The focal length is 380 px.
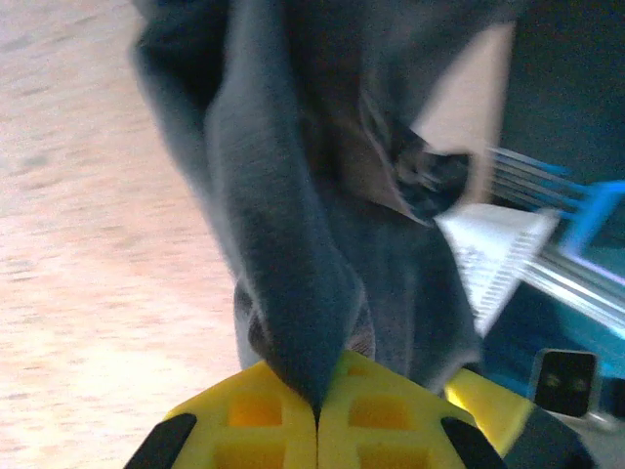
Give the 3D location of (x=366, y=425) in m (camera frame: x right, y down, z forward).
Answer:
(0.010, 0.035, 0.070)

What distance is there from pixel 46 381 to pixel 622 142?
0.530 meters

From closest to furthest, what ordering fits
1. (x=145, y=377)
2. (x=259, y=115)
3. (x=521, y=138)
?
(x=259, y=115), (x=145, y=377), (x=521, y=138)

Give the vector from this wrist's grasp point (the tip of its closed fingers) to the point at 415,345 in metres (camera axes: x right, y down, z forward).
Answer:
(0.047, 0.018, 0.086)

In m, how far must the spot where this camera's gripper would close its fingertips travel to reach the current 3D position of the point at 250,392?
0.026

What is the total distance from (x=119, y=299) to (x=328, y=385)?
15.9 centimetres

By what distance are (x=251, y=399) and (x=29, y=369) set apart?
0.165 m

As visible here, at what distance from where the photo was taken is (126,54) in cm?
14.1

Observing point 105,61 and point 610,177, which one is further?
point 610,177

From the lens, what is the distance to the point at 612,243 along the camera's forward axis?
21.04 inches

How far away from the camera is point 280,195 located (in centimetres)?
9.1

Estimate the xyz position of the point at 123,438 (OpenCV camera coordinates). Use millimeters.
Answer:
(-127, 138, 254)

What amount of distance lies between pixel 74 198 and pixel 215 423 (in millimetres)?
131

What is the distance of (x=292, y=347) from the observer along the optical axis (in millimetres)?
76

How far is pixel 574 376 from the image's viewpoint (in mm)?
231

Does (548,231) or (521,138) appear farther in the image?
(548,231)

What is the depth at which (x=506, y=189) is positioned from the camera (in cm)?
58.3

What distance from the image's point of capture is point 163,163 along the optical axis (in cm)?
17.5

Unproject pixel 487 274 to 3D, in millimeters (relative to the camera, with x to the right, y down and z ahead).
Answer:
(188, 43, 407)

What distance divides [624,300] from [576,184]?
0.283m

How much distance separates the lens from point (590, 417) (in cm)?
21.3

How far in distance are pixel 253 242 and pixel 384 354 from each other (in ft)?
0.325

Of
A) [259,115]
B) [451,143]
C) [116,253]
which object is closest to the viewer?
[259,115]

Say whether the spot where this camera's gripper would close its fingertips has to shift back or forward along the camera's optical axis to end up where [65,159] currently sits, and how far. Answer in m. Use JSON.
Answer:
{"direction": "forward", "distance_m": 0.051}

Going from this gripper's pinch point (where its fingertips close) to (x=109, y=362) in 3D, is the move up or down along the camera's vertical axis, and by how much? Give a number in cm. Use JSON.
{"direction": "down", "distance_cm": 3.7}

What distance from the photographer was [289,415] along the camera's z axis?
0.209 feet

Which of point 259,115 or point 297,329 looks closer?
point 297,329
